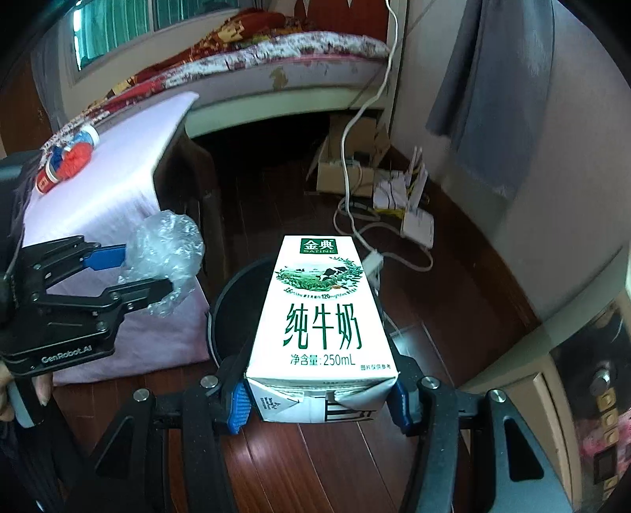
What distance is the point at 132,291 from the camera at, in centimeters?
Measured from the camera, the point at 132,291 is 11.9 centimeters away.
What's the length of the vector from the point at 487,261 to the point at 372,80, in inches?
A straight line from the point at 487,261 to the point at 372,80 would be 29.6 inches long.
